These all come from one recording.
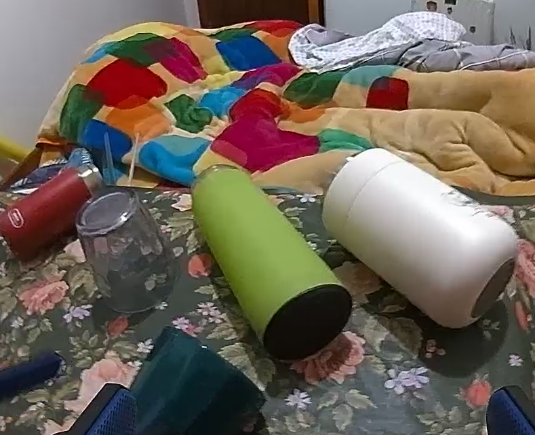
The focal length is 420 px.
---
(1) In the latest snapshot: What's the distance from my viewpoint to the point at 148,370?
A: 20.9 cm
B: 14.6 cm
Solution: A
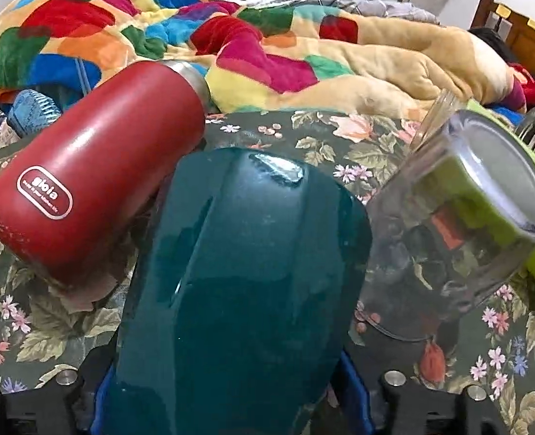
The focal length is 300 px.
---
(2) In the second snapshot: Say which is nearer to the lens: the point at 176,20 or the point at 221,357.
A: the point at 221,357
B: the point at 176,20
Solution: A
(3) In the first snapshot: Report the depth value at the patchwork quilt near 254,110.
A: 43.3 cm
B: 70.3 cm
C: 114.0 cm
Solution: B
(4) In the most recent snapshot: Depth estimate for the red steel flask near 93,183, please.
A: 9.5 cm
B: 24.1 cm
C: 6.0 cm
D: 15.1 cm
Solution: A
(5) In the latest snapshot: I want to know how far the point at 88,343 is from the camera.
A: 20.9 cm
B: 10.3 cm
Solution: B
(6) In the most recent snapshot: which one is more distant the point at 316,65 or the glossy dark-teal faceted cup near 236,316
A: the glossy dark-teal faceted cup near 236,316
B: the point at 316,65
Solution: B
